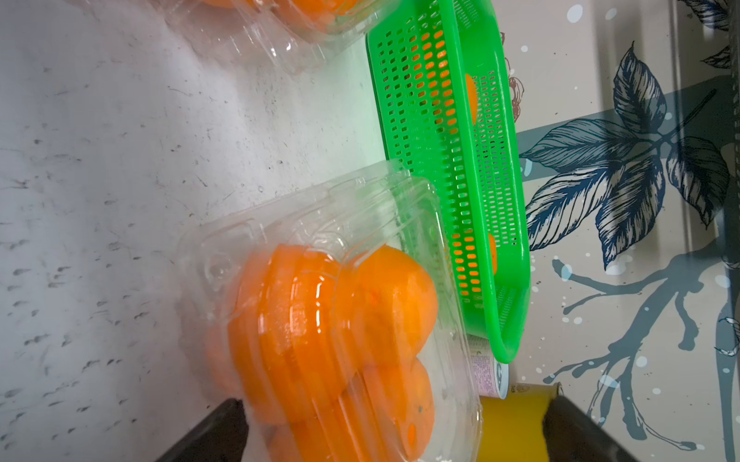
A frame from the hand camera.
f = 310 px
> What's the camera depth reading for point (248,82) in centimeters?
19.3
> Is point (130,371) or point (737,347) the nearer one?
point (130,371)
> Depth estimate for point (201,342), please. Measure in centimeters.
15.5
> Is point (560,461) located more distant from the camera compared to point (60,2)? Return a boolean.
False
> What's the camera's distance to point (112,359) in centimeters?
12.8
